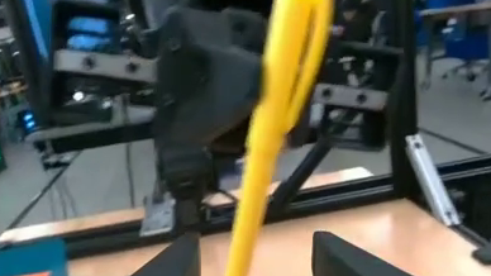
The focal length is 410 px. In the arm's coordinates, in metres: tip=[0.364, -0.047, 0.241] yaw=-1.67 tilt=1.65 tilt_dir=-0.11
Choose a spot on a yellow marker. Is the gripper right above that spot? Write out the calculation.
Yellow marker: at (277, 95)
Spot straight below the gripper: below the image
Error right in the image ≈ 0.016 m
Error up in the image ≈ 0.038 m
Image right, in the arm's axes = (cos(yaw), sin(yaw)) = (cos(-1.67), sin(-1.67)) = (-0.099, -0.995)
Image up, in the arm's axes = (-sin(yaw), cos(yaw)) = (0.995, -0.099)
Move = error right × image right + error up × image up = 0.016 × (-0.099, -0.995) + 0.038 × (0.995, -0.099) = (0.036, -0.020) m
Goal = tip + move = (0.364, -0.047) + (0.036, -0.020) = (0.400, -0.067) m
Distance to move = √(0.036² + (-0.020)²) = 0.041 m
Lined up (within 0.02 m)? 0.041 ≥ 0.02, so no
